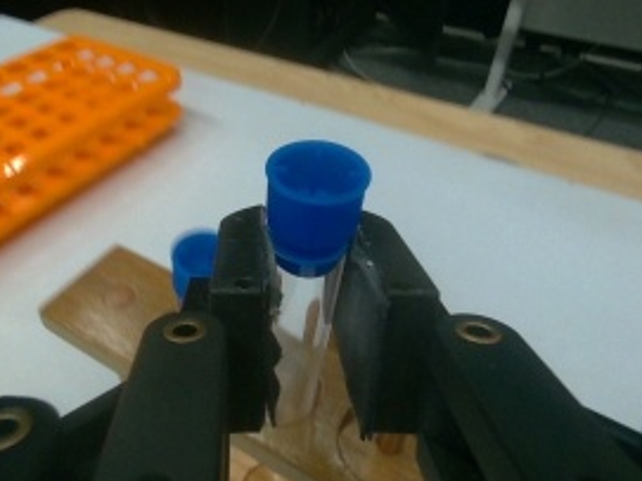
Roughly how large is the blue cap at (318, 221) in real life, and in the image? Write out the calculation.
True size ≈ 1.9 cm
Edge pixels: (318, 140), (318, 273)
Size in the image = 273 - 140 = 133 px
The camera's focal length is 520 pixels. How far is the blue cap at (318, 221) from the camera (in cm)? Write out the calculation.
Depth = focal length · true size / size in the image = 520 · 1.9 / 133 = 7.4 cm
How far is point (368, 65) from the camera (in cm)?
188.0
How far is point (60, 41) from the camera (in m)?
0.41
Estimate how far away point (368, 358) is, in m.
0.08
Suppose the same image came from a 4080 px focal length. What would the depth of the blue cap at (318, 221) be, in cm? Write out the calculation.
Depth = focal length · true size / size in the image = 4080 · 1.9 / 133 = 58.3 cm
